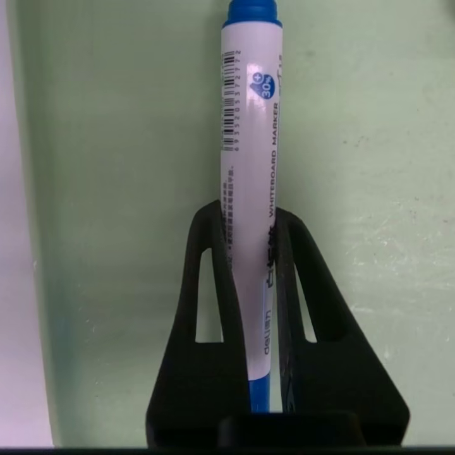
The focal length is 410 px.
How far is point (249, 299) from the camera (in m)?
0.120
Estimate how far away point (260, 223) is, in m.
0.115
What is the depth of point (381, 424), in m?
0.067
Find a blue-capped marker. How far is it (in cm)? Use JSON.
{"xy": [253, 27], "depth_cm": 10.4}
